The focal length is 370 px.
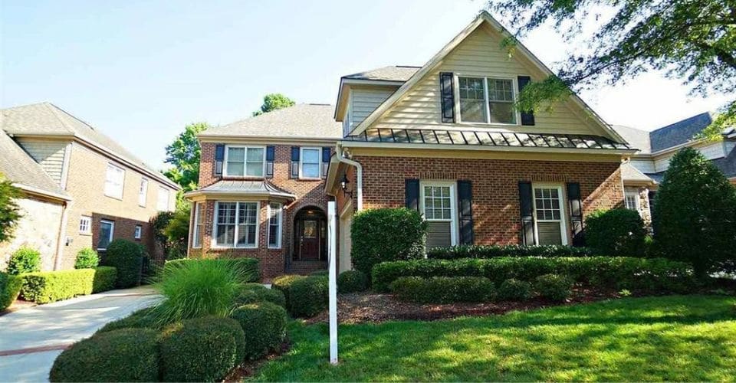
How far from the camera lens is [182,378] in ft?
12.0

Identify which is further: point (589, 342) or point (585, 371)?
point (589, 342)

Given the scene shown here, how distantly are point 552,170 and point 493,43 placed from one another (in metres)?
4.23

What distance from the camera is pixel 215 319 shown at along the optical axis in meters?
4.24

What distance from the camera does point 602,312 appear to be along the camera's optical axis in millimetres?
5914

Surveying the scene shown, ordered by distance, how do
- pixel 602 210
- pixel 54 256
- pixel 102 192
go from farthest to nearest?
1. pixel 102 192
2. pixel 54 256
3. pixel 602 210

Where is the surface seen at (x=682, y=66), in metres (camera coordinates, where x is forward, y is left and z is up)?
(8.48, -7.26, 2.89)

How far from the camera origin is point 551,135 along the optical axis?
10.7m

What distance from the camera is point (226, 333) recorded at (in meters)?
3.96

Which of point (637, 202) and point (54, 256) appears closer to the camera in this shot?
point (54, 256)

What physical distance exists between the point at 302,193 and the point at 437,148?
9.47m

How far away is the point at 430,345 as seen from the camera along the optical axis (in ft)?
15.3

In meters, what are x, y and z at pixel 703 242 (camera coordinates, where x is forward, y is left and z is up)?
(7.52, -6.86, -1.04)

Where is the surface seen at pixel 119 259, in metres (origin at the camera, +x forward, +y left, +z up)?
(14.83, 10.01, -2.74)

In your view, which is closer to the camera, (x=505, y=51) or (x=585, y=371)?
(x=585, y=371)

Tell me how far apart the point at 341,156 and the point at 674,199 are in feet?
25.0

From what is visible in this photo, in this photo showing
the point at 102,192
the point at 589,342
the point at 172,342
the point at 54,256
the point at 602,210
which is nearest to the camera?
the point at 172,342

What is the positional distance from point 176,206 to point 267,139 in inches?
523

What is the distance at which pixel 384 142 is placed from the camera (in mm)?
9281

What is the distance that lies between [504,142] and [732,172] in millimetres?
16013

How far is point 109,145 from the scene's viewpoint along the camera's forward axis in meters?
17.8

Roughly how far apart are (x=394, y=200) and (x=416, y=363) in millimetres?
5477

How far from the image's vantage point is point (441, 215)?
31.7 ft
